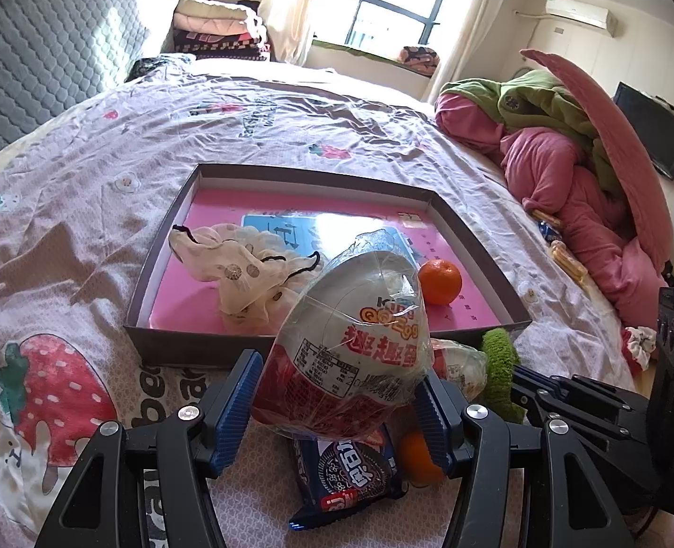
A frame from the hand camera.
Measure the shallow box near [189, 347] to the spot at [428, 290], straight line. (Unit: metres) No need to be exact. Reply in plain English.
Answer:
The direct distance between the shallow box near [189, 347] and the spot at [428, 290] works out to 0.18 m.
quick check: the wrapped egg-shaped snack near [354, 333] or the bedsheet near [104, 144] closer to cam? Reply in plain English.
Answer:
Between the wrapped egg-shaped snack near [354, 333] and the bedsheet near [104, 144], the one that comes first in depth is the wrapped egg-shaped snack.
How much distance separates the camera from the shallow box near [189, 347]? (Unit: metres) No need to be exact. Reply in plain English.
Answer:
The photo places the shallow box near [189, 347] at a depth of 0.14 m.
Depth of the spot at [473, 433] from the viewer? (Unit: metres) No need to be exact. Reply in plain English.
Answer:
The z-distance from the camera to the spot at [473, 433] is 0.07 m.
